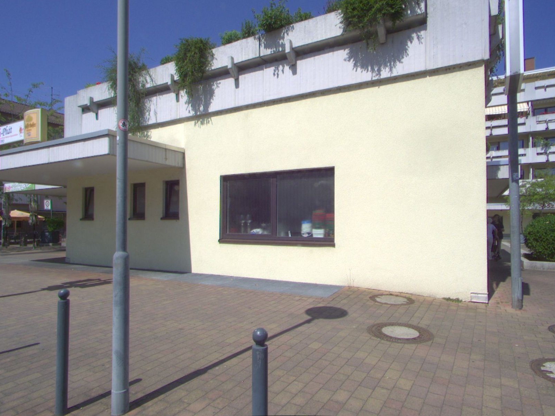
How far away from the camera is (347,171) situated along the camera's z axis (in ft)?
22.1

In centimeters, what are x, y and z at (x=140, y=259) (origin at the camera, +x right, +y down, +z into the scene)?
(-383, 140, 965)

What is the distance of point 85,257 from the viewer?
1087 centimetres

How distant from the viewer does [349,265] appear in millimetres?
6623

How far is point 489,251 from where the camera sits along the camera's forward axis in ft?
17.8

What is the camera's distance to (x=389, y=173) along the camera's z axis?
6.33 metres

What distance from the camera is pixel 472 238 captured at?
562 cm

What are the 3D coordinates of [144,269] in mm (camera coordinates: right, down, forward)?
(-3575, 1606, 9291)

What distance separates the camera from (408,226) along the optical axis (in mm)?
6128

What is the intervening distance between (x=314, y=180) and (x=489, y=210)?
10.7 feet

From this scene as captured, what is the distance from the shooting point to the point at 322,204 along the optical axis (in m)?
7.07

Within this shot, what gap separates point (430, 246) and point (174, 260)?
6.25 m

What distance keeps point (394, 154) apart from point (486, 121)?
1545mm

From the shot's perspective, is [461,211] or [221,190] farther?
[221,190]

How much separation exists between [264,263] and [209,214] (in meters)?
1.95

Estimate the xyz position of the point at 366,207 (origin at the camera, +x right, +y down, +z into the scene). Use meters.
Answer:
(1.74, 0.00, 6.53)

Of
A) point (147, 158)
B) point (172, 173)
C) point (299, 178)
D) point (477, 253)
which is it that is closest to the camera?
point (477, 253)

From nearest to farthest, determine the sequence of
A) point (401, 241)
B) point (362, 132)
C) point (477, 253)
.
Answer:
1. point (477, 253)
2. point (401, 241)
3. point (362, 132)

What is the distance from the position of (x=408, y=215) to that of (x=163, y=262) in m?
6.21

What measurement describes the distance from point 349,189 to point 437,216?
65.9 inches

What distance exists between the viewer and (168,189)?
935 centimetres

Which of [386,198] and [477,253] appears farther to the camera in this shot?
[386,198]
